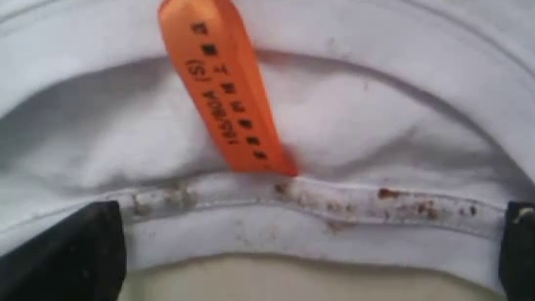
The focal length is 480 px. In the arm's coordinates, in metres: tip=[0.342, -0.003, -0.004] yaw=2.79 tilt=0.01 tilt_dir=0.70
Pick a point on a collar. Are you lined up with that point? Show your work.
Collar: pixel (341, 199)
Where the gripper would land: (317, 213)
Error right in the picture ≈ 0.006 m
Error up in the picture ≈ 0.006 m
Picture right, in the arm's axes = (cos(yaw), sin(yaw)) = (cos(2.79), sin(2.79)) = (-0.939, 0.344)
Picture up, in the arm's axes = (-sin(yaw), cos(yaw)) = (-0.344, -0.939)
Move = error right × picture right + error up × picture up = 0.006 × (-0.939, 0.344) + 0.006 × (-0.344, -0.939) = (-0.008, -0.004) m
New position = tip + move = (0.342, -0.003) + (-0.008, -0.004) = (0.334, -0.007) m
Length of the move = √((-0.008)² + (-0.004)²) = 0.009 m
Lined up (within 0.02 m)? 0.009 < 0.02, so yes
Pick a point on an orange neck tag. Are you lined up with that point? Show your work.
Orange neck tag: pixel (224, 81)
Where the gripper would land: (317, 213)
Error right in the picture ≈ -0.021 m
Error up in the picture ≈ 0.040 m
Picture right, in the arm's axes = (cos(yaw), sin(yaw)) = (cos(2.79), sin(2.79)) = (-0.939, 0.344)
Picture up, in the arm's axes = (-sin(yaw), cos(yaw)) = (-0.344, -0.939)
Move = error right × picture right + error up × picture up = -0.021 × (-0.939, 0.344) + 0.040 × (-0.344, -0.939) = (0.006, -0.045) m
New position = tip + move = (0.342, -0.003) + (0.006, -0.045) = (0.348, -0.048) m
Length of the move = √(0.006² + (-0.045)²) = 0.045 m
Lined up (within 0.02 m)? 0.045 ≥ 0.02, so no
